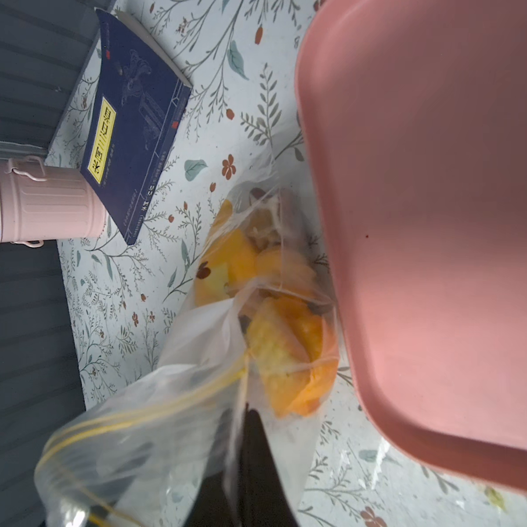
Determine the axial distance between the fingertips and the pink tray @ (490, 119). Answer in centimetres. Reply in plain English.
6.7 cm.

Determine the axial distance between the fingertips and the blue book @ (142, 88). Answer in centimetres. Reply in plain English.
24.4 cm.

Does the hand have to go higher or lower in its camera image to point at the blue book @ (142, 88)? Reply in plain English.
It has to go up to point at the blue book @ (142, 88).

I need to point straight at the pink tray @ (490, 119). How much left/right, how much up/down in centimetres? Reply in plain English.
9.7 cm to the right and 8.2 cm up to line up with the pink tray @ (490, 119).

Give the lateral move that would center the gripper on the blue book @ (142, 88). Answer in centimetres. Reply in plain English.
9.7 cm to the left.

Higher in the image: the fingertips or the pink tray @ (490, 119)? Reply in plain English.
In the image, the pink tray @ (490, 119) appears higher than the fingertips.

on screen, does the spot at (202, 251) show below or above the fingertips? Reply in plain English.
The spot at (202, 251) appears above the fingertips in the camera image.

